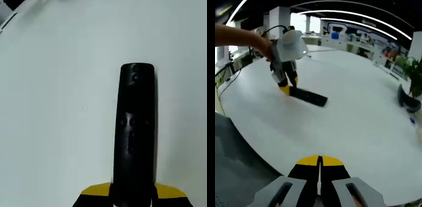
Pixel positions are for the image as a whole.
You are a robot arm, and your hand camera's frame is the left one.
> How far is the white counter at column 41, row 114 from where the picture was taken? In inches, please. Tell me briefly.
The depth is 6.8 inches.
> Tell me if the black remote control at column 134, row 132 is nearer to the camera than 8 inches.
Yes
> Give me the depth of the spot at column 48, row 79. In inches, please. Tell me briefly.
Roughly 7.5 inches.
